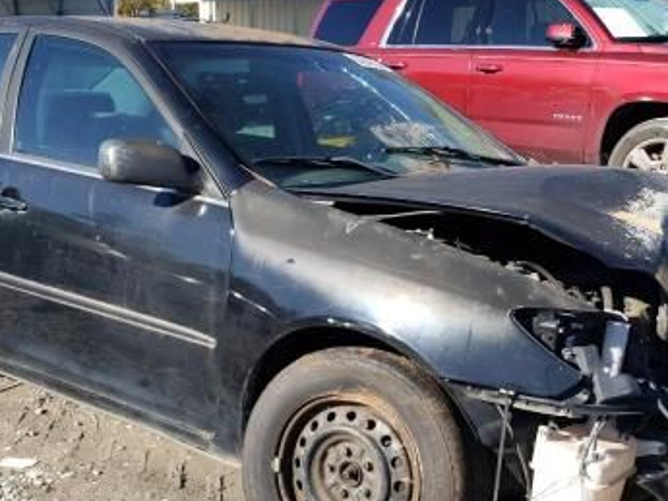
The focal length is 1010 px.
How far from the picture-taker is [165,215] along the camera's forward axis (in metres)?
3.47

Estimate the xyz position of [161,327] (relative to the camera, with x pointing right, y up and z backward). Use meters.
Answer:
(-0.60, -0.27, -3.49)

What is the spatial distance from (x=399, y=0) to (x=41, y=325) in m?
6.56

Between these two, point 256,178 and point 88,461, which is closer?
point 256,178

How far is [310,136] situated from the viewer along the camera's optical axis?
3849 millimetres

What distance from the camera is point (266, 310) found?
3.19 m

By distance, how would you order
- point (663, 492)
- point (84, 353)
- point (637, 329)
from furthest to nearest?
1. point (84, 353)
2. point (637, 329)
3. point (663, 492)

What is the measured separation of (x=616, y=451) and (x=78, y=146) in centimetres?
225

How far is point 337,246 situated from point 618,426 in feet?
3.22

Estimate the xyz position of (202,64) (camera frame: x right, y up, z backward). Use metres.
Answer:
(-0.49, 0.69, -3.84)

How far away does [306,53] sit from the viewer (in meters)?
4.38

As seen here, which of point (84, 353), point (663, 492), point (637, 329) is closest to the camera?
point (663, 492)

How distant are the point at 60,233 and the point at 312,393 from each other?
4.07ft

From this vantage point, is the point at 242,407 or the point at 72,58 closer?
the point at 242,407

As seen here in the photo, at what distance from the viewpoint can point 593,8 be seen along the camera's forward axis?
28.6ft

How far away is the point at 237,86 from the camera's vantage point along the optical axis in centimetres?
385

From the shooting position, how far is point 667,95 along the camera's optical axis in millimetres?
8000

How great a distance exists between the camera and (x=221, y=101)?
3.71 m

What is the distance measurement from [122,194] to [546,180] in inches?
57.8

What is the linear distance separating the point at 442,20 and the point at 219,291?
6616mm

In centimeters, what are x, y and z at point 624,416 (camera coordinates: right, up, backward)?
(79, -45, -274)

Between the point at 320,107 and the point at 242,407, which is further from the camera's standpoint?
the point at 320,107

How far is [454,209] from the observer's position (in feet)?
10.1
